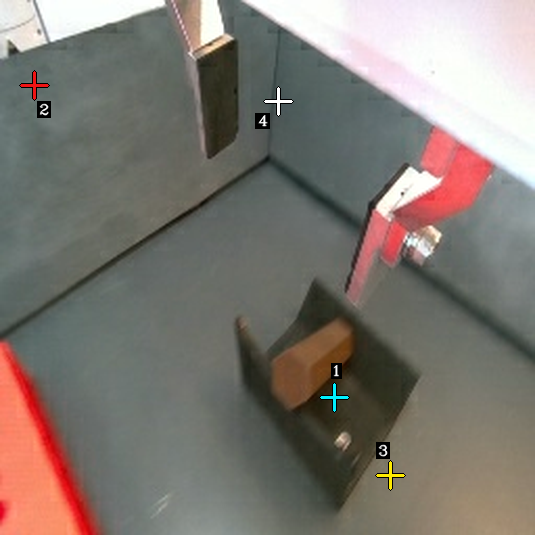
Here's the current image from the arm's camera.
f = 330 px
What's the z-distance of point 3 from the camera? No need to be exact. approximately 27 cm
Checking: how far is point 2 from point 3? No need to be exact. approximately 48 cm
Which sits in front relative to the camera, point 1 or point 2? point 1
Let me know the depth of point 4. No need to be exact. approximately 52 cm
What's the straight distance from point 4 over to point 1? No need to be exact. approximately 37 cm
